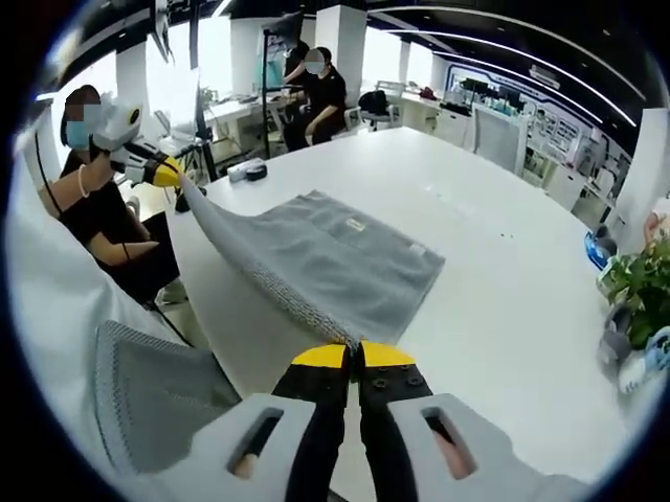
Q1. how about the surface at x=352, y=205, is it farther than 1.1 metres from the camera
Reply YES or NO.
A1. NO

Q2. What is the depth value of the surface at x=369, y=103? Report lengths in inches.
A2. 92.7 inches

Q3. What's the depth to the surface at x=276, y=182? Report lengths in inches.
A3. 21.8 inches

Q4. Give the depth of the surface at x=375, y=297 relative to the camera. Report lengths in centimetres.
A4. 31.2 centimetres

